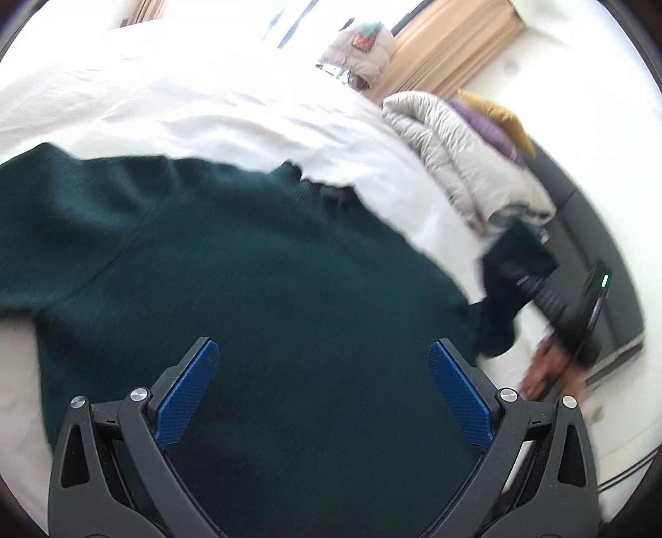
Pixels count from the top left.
Is it the case that the surface at <476, 159> lies farther from the camera than the green sweater at <256, 265>? Return a boolean.

True

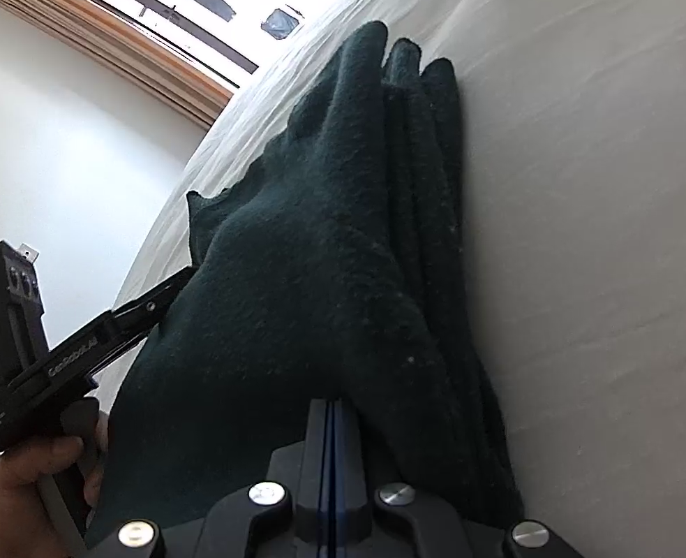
Is it the case that the surface at <147, 24> lies farther from the camera than the surface at <665, 298>? Return a boolean.

True

